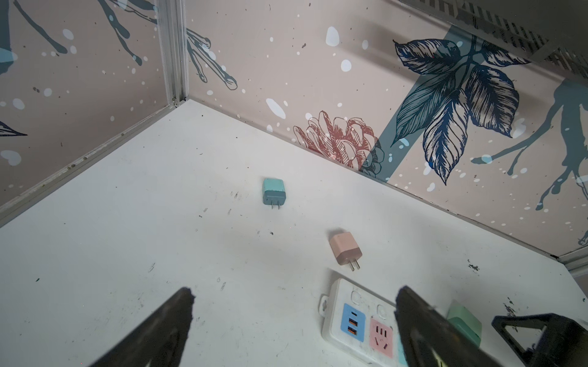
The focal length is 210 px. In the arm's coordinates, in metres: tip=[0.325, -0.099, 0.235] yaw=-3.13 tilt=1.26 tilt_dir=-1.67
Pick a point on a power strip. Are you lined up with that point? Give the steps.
Power strip: pixel (360, 328)
Going straight down, the gripper lands at: (231, 361)
Gap right in the image ≈ 0.162 m
Gap up in the image ≈ 0.032 m
Image right, in the arm's axes = (cos(yaw), sin(yaw)) = (cos(-3.13), sin(-3.13)) = (-1.000, -0.012)
Image up, in the arm's axes = (-sin(yaw), cos(yaw)) = (0.012, -1.000)
Move = gap right × image right + gap up × image up = 0.162 × (-1.000, -0.012) + 0.032 × (0.012, -1.000) = (-0.162, -0.034) m
Goal = tip + move = (0.325, -0.099) + (-0.162, -0.034) = (0.163, -0.133) m
Distance to move = √((-0.162)² + (-0.034)²) = 0.166 m
Lined up (within 0.02 m)? 0.166 ≥ 0.02, so no
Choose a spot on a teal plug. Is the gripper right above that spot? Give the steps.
Teal plug: pixel (274, 191)
Going straight down, the gripper lands at: (231, 361)
Gap right in the image ≈ 0.033 m
Gap up in the image ≈ 0.233 m
Image right, in the arm's axes = (cos(yaw), sin(yaw)) = (cos(-3.13), sin(-3.13)) = (-1.000, -0.012)
Image up, in the arm's axes = (-sin(yaw), cos(yaw)) = (0.012, -1.000)
Move = gap right × image right + gap up × image up = 0.033 × (-1.000, -0.012) + 0.233 × (0.012, -1.000) = (-0.030, -0.233) m
Goal = tip + move = (0.325, -0.099) + (-0.030, -0.233) = (0.295, -0.332) m
Distance to move = √((-0.030)² + (-0.233)²) = 0.235 m
Lined up (within 0.02 m)? 0.235 ≥ 0.02, so no
